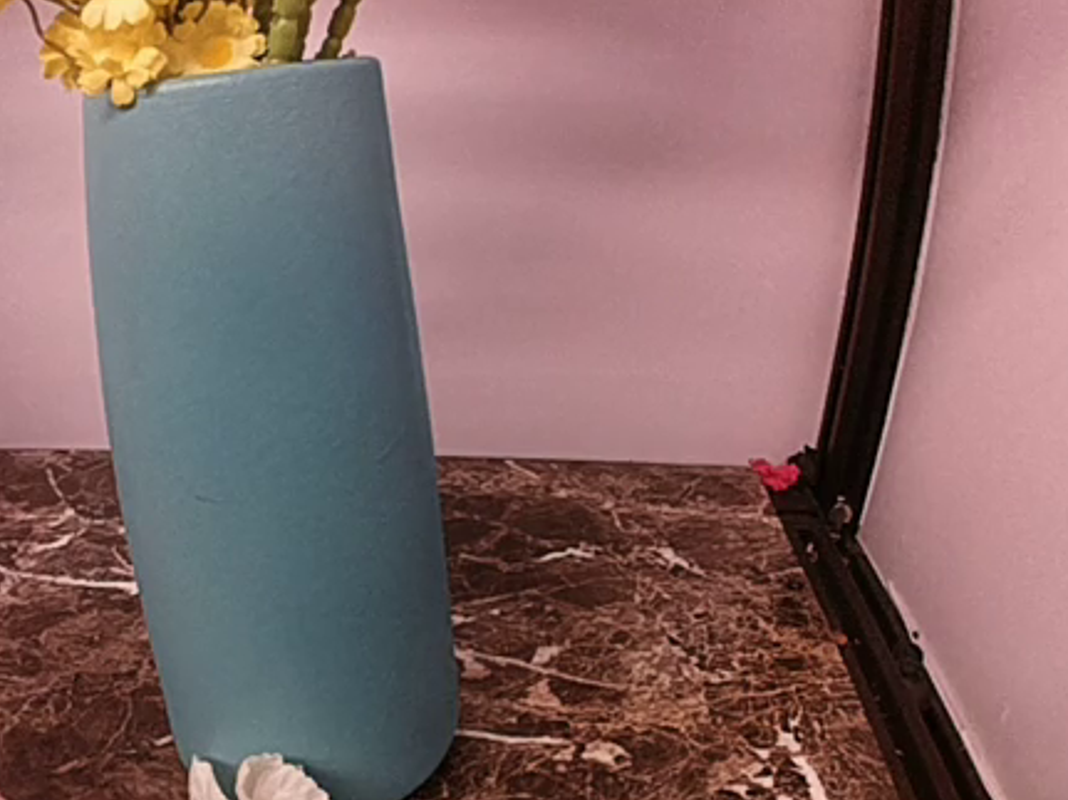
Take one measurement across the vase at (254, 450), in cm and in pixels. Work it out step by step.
Real span ~ 8.1 cm
Endpoints: (117, 470), (428, 426)
Apparent span = sqrt((428 - 117)**2 + (470 - 426)**2) = 314 px
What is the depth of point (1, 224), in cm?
43.0
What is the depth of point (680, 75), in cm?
39.0
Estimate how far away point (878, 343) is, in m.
0.44
